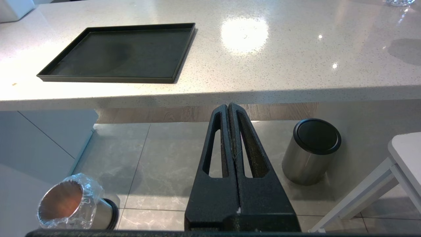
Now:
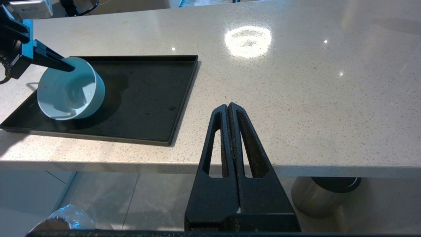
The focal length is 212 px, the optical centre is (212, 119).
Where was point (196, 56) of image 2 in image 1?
[193, 24]
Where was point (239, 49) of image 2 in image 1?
[229, 19]
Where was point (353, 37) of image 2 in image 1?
[323, 8]
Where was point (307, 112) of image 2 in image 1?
[280, 58]
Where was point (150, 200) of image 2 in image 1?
[153, 173]
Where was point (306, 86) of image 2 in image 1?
[281, 41]
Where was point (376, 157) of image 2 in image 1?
[328, 82]
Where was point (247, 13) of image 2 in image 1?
out of view
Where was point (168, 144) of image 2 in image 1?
[172, 81]
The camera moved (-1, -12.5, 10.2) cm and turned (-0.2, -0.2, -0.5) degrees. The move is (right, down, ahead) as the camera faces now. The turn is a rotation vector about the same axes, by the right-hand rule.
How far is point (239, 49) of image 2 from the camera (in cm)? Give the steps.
Match in image 1: (229, 19)
Lens distortion: small
With the camera's turn undone = (229, 19) rotated by (0.2, 0.2, 0.5) degrees = (231, 18)
Disparity in y = 18 − 49 = -31 px
Pixels from centre = 18 − 119 = -101 px
Depth = (focal length × move down − pixels from centre × move ahead) ÷ disparity = (212 × (-12.5) − (-101) × 10.2) ÷ (-31) = (-2650 − (-1030.2)) ÷ (-31) = -1619.8 ÷ (-31) = 52.3 cm
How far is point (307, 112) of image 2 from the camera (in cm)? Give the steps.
Match in image 1: (280, 58)
Lens distortion: small
With the camera's turn undone = (280, 58) rotated by (0.2, 0.2, 0.5) degrees = (281, 58)
Disparity in y = 58 − 112 = -54 px
Pixels from centre = 58 − 119 = -61 px
Depth = (focal length × move down − pixels from centre × move ahead) ÷ disparity = (212 × (-12.5) − (-61) × 10.2) ÷ (-54) = (-2650 − (-622.2)) ÷ (-54) = -2027.8 ÷ (-54) = 37.6 cm
